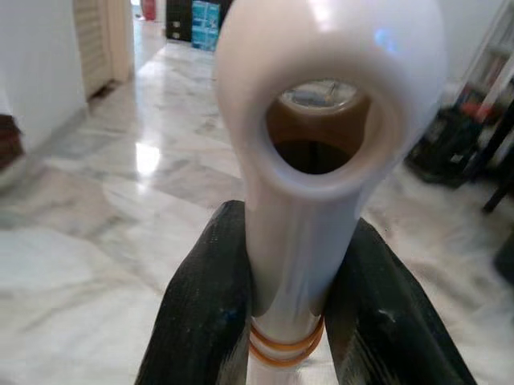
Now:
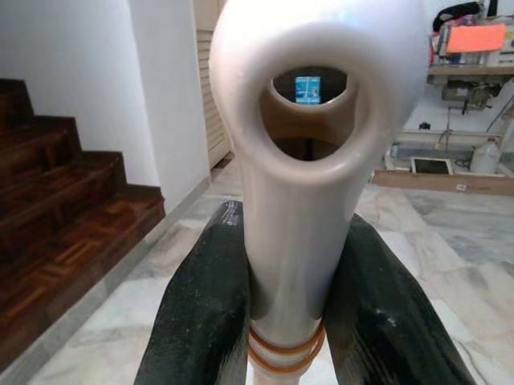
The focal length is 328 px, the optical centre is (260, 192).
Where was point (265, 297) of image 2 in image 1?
on the gripper
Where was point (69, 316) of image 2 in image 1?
out of view
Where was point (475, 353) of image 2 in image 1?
hidden
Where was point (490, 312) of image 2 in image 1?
hidden
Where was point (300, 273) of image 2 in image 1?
moved
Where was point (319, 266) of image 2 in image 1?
on the gripper
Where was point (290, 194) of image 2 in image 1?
moved
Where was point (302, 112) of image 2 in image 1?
moved
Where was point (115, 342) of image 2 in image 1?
out of view
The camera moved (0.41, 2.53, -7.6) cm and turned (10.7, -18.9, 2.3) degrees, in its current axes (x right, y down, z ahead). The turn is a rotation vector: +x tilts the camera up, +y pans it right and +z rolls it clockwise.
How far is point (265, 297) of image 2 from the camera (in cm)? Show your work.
Match in image 1: it moves with the camera, so can't triangulate
Depth by eye ~ 7.3 cm
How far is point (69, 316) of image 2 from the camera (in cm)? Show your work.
Match in image 1: out of view, so can't triangulate
Depth by eye ~ 99.7 cm
